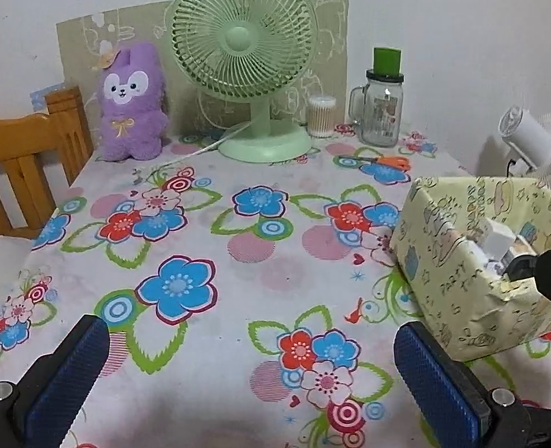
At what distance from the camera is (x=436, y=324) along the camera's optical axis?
10.43 inches

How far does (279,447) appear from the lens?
0.679 feet

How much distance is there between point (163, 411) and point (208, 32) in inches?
17.66

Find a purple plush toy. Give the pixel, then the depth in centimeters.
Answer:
(131, 103), 54.3 centimeters

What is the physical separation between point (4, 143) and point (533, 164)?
1.256 m

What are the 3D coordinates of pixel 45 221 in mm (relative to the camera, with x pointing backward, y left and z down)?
(-704, 560, -5)

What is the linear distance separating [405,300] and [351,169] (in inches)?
11.09

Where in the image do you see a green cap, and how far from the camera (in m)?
(386, 61), 0.545 m

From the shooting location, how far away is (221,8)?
1.296 feet

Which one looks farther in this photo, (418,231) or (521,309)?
(418,231)

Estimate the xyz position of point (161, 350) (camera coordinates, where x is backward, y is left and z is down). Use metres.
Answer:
(-0.273, 0.097, 0.111)

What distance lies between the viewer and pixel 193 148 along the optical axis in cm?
62.5

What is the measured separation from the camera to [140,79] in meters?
0.546

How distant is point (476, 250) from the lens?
323 mm

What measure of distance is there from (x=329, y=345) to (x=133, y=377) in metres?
0.169

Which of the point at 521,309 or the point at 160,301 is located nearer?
the point at 521,309

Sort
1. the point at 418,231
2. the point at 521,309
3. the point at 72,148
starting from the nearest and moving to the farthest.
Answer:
the point at 521,309 → the point at 418,231 → the point at 72,148

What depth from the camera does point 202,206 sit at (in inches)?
18.09

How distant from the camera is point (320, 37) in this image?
2.060ft

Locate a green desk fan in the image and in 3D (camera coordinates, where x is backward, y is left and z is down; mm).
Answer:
(246, 52), at (-429, 37, -234)
